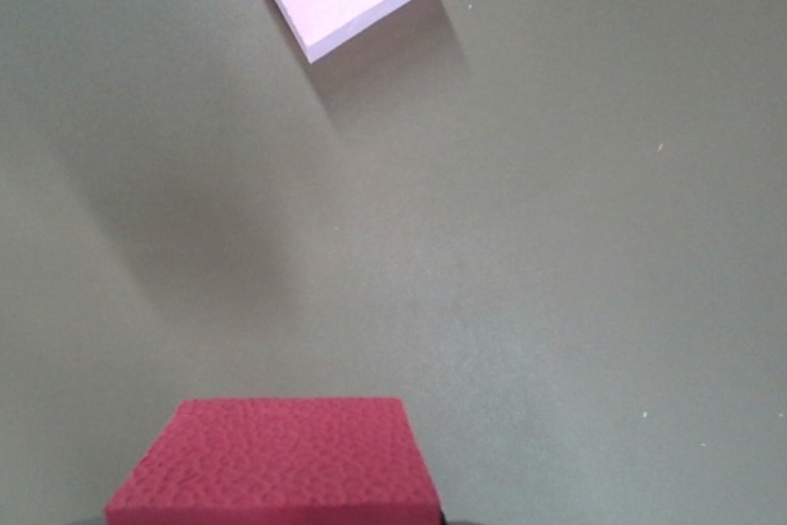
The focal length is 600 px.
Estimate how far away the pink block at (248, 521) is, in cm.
11.1
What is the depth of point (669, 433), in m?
0.301
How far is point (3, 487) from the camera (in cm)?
30.6
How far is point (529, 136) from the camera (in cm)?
26.3
